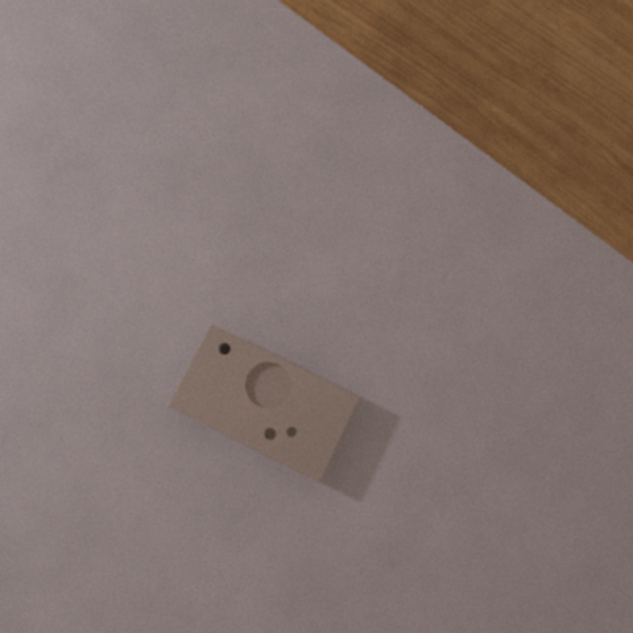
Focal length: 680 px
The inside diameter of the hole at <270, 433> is 1.0 cm.
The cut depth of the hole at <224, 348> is 1.9 cm.
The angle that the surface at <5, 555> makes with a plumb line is 90°.
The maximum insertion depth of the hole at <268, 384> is 0.5 cm.
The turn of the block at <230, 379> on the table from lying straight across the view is 26°.
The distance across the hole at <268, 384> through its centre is 3.7 cm.
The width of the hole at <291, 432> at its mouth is 0.8 cm.
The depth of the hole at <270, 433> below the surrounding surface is 0.6 cm.
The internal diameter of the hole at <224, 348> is 1.0 cm.
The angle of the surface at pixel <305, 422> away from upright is 90°.
